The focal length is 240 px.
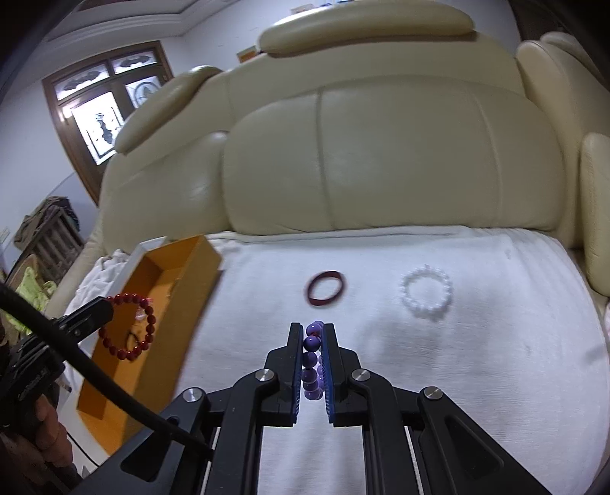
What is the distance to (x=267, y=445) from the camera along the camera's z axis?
174 mm

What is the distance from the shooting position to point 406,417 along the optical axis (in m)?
0.063

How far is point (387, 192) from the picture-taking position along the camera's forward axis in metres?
0.313

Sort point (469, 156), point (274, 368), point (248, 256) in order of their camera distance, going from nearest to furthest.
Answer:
point (274, 368), point (469, 156), point (248, 256)

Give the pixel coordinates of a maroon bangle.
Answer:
(326, 291)

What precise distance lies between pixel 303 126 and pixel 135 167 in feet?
2.368

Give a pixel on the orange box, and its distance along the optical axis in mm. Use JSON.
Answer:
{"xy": [167, 281], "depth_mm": 410}

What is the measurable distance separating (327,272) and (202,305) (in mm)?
194

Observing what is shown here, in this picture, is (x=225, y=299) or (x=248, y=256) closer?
(x=225, y=299)

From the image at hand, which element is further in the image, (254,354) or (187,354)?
(187,354)

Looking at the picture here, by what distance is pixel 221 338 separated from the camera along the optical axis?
280 mm

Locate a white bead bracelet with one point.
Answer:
(426, 295)

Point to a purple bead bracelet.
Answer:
(311, 358)

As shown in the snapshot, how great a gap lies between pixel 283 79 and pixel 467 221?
472 millimetres

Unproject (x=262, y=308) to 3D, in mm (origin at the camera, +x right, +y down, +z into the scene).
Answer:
(-61, 51, 298)

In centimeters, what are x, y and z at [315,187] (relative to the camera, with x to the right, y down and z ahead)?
(1.0, -12.5, 34.6)

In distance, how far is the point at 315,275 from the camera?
303mm

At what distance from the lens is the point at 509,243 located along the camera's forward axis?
24.6 cm

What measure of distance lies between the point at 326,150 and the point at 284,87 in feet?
0.812

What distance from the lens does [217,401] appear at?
68 millimetres

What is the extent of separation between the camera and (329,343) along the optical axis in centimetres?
10.2
